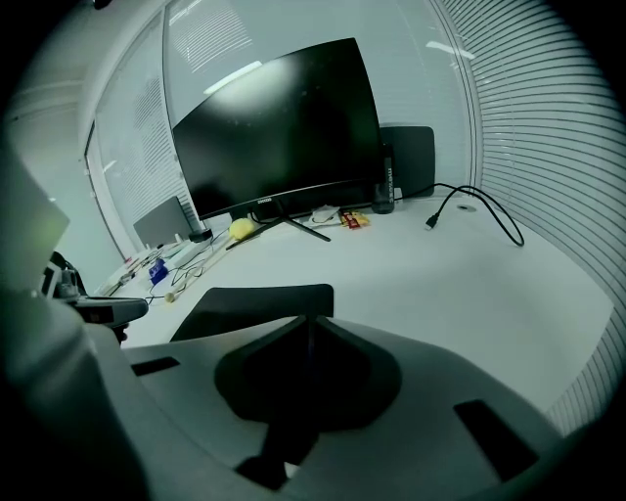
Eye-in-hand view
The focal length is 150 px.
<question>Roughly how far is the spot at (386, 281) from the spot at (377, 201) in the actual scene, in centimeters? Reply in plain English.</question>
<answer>They're about 28.6 cm apart.</answer>
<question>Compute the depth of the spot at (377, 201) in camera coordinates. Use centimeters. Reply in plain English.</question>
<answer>40.4 cm or so.</answer>
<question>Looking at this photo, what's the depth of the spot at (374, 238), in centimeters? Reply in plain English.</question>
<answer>Looks like 30.8 cm.</answer>
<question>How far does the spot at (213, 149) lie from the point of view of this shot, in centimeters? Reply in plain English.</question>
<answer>The camera is 32.3 cm from the spot at (213, 149).</answer>
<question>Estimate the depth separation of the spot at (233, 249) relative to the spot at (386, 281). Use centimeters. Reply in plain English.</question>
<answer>About 21.6 cm.</answer>
